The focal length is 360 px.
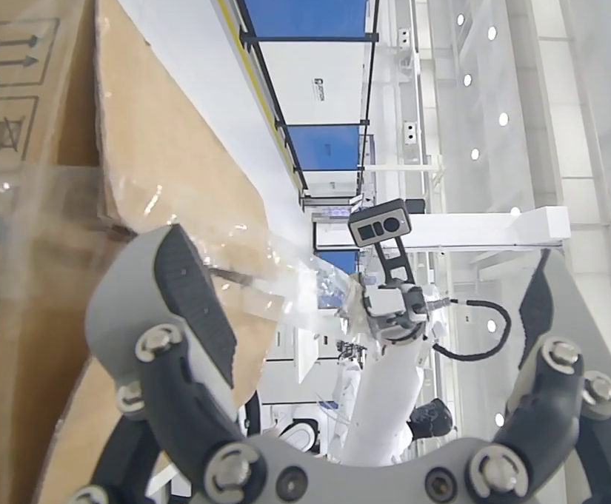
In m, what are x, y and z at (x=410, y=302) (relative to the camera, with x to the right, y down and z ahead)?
(0.102, 0.049, 0.336)

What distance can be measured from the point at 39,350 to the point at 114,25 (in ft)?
0.469

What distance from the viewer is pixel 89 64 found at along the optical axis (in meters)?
0.161

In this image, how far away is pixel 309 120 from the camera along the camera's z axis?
13.739 ft

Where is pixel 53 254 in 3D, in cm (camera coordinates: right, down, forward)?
(-9.6, 0.1, 15.0)

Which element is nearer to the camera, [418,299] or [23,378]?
[23,378]

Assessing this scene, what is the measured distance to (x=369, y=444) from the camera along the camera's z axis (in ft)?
1.473

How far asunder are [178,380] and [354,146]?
502.2cm

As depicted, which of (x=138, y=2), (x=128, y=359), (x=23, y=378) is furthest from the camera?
(x=138, y=2)

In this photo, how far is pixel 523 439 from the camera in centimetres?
6.1

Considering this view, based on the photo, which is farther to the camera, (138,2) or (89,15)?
(138,2)

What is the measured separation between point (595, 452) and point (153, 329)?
98 mm

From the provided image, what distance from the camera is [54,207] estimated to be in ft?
0.485

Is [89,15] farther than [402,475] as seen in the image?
Yes

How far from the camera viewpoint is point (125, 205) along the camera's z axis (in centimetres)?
15.3

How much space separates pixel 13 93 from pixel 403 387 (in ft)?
1.423

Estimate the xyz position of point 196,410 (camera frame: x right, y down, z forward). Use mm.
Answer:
(-22, 32, 78)

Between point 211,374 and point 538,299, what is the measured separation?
8.4 cm

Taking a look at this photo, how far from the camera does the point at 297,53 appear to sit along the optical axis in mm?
3103

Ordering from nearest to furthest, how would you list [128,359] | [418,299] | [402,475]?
[402,475]
[128,359]
[418,299]

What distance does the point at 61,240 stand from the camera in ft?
0.498

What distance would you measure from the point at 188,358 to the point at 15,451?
0.098m

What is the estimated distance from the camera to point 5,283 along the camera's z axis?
139mm
